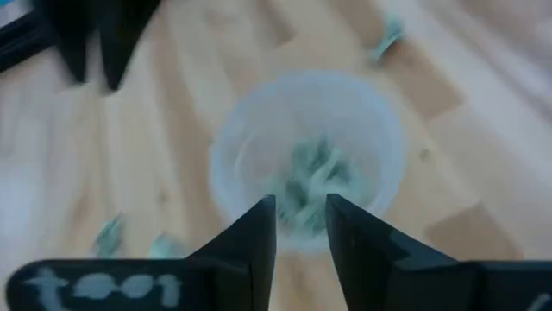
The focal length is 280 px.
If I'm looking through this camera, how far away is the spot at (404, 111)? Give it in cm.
24.0
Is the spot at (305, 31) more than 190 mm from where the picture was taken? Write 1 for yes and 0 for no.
1
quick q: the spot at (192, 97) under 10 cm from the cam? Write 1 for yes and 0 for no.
0
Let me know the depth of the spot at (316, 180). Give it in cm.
20.3
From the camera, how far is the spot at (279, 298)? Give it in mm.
204
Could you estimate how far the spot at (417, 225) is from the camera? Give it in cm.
20.2
